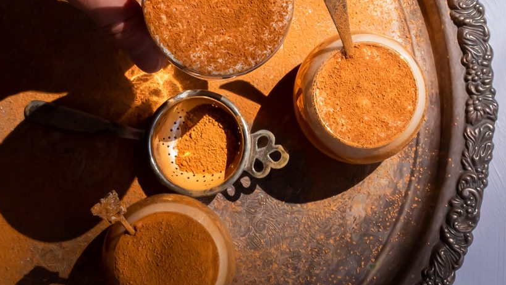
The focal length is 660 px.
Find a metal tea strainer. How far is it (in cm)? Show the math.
Position in the image: (170, 135)
Opposite edges: (24, 111), (286, 159)
Size in pixels = sqrt((286 - 24)**2 + (159 - 111)**2) = 266 px
Real size ~ 16.5 cm
Depth = focal length * real size / size in pixels = 660 * 16.5 / 266 = 40.9 cm
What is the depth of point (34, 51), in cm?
43.0
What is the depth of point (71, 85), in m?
0.427
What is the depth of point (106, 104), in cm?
42.6
